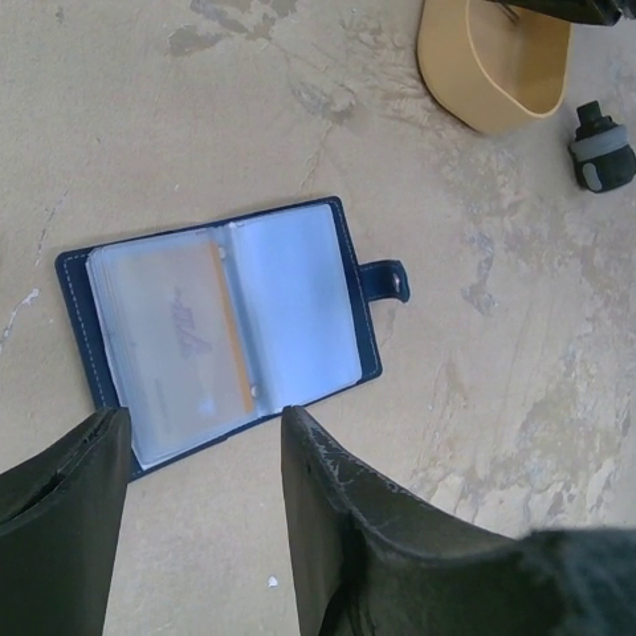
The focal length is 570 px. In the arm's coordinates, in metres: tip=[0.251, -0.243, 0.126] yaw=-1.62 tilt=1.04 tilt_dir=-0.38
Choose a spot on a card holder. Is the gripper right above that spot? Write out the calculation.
Card holder: at (219, 308)
Where the gripper would land: (85, 409)
Error right in the image ≈ 0.058 m
Error up in the image ≈ 0.047 m
Image right, in the arm's axes = (cos(yaw), sin(yaw)) = (cos(-1.62), sin(-1.62)) = (-0.049, -0.999)
Image up, in the arm's axes = (-sin(yaw), cos(yaw)) = (0.999, -0.049)
Move = error right × image right + error up × image up = 0.058 × (-0.049, -0.999) + 0.047 × (0.999, -0.049) = (0.044, -0.060) m
Goal = tip + move = (0.251, -0.243) + (0.044, -0.060) = (0.295, -0.303) m
Length of the move = √(0.044² + (-0.060)²) = 0.074 m
Lined up (within 0.02 m)? 0.074 ≥ 0.02, so no
